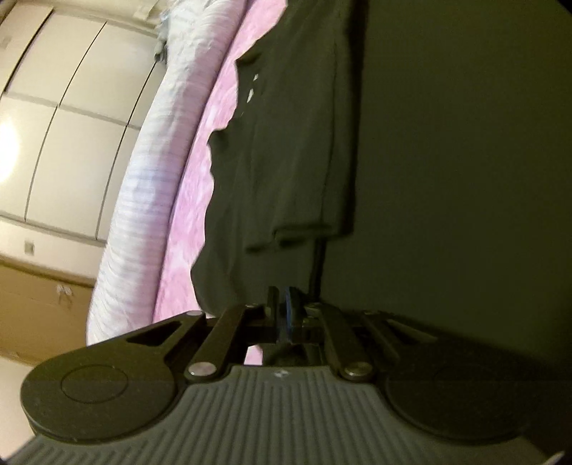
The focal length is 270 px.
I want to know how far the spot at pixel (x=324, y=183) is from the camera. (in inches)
about 5.5 inches
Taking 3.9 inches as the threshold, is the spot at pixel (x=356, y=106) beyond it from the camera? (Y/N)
Y
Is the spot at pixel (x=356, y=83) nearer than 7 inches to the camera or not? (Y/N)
Y
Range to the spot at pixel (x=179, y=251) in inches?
about 14.9 inches
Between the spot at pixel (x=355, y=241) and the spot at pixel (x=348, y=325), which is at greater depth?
the spot at pixel (x=355, y=241)
